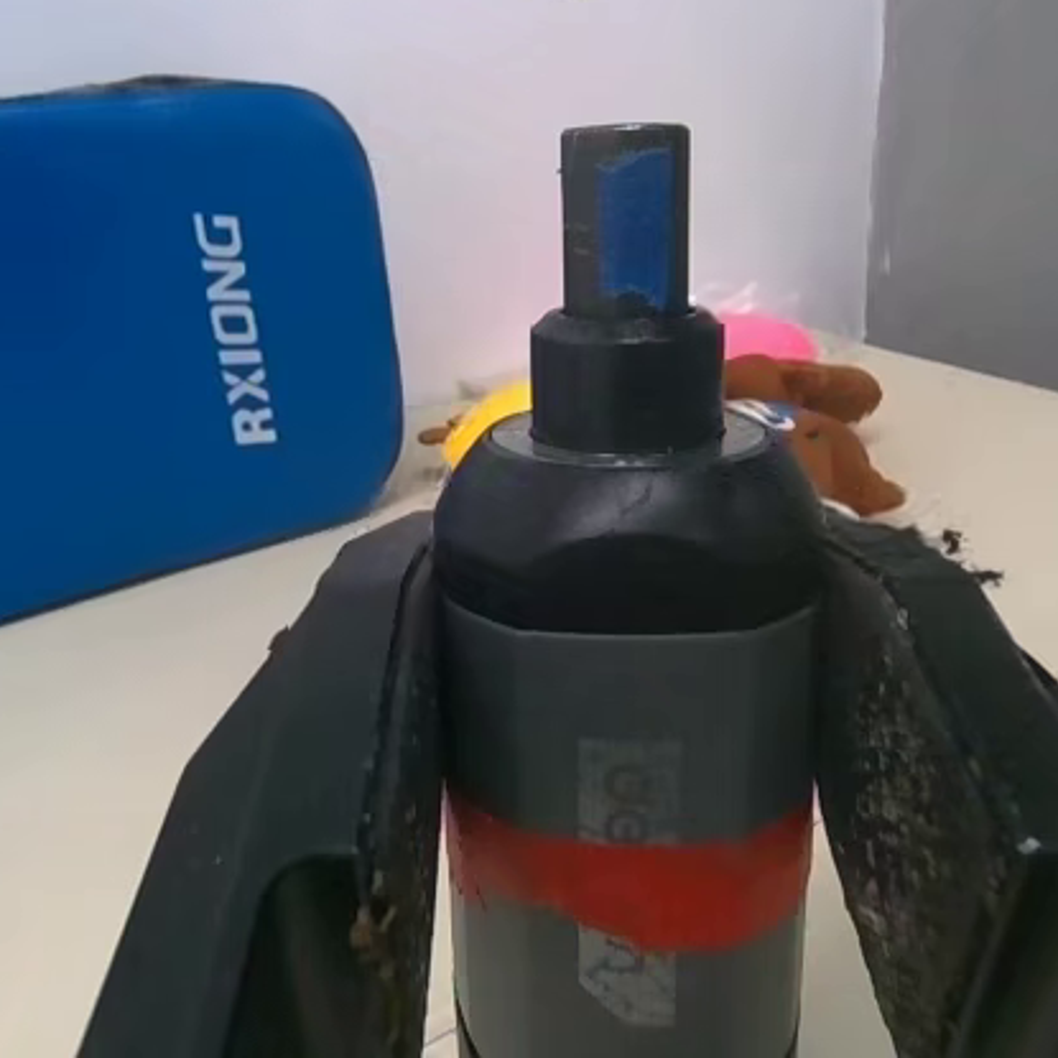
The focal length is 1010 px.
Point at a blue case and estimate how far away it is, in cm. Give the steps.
Pixel: (54, 444)
Endpoints: (18, 100), (63, 600)
Apparent size = √((63 − 18)² + (600 − 100)²) = 502 px
Actual size ≈ 19.3 cm
Distance = focal length × actual size ÷ apparent size = 1010 × 19.3 ÷ 502 = 38.8 cm
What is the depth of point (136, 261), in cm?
38.7
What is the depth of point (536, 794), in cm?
8.4
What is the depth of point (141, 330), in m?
0.395
